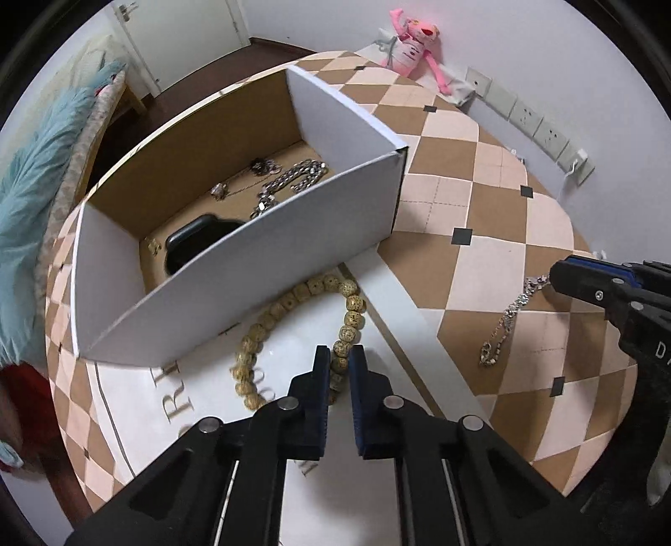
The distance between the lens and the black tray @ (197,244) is 0.140 m.
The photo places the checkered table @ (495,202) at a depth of 0.154 m.
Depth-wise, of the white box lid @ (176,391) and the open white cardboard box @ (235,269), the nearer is the open white cardboard box.
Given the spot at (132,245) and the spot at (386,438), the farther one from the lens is the spot at (132,245).
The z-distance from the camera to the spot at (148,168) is 0.132 m.
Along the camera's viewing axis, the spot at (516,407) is 0.111 m out.
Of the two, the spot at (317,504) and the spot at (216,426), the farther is the spot at (317,504).
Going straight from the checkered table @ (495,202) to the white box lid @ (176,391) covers 0.256 m.
